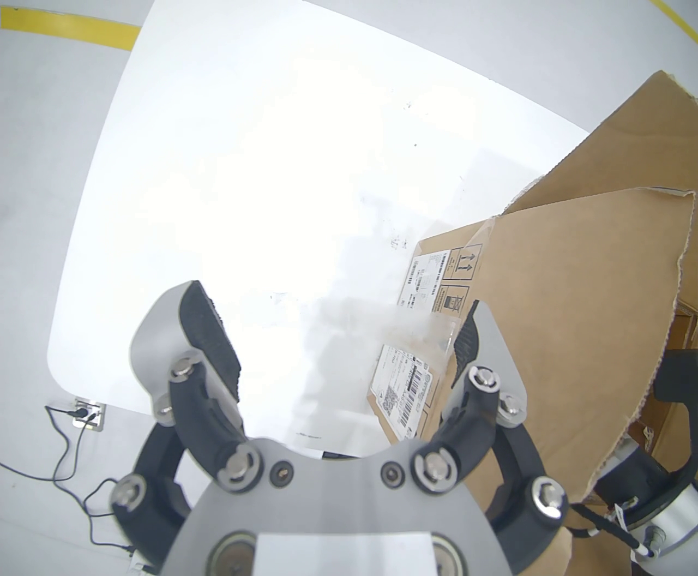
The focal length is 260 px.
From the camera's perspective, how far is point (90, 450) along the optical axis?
0.85 meters

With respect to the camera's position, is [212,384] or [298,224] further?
[298,224]

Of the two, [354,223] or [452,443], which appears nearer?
[452,443]

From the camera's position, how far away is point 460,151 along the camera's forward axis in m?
0.37

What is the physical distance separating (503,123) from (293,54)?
31.5 cm

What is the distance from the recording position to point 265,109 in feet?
1.07

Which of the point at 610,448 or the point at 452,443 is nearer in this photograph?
the point at 452,443

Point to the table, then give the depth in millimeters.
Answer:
(245, 163), 328 millimeters

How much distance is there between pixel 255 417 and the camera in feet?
1.16

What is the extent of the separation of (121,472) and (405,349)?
1.19 meters

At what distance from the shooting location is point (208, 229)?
0.33 meters

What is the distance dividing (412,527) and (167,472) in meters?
0.07

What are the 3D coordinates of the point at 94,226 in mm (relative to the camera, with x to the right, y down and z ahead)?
(-306, -79, 308)

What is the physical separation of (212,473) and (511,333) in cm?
16.9

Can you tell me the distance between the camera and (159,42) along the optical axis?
0.30m

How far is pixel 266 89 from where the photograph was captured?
325 millimetres

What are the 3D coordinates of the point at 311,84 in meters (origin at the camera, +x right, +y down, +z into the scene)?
(-0.036, -0.270, 0.332)

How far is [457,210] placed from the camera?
1.219ft
